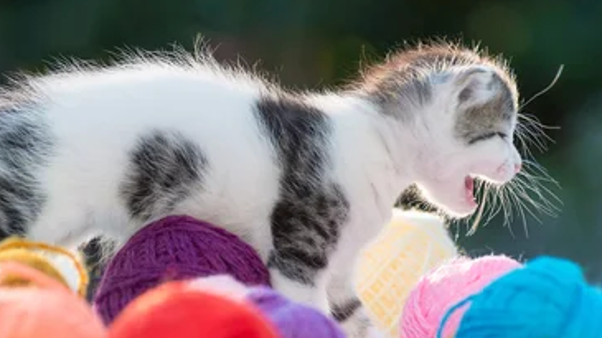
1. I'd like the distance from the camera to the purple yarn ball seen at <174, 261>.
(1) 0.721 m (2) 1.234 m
(1)
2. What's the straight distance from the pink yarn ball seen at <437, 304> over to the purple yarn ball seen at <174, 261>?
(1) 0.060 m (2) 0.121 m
(2)
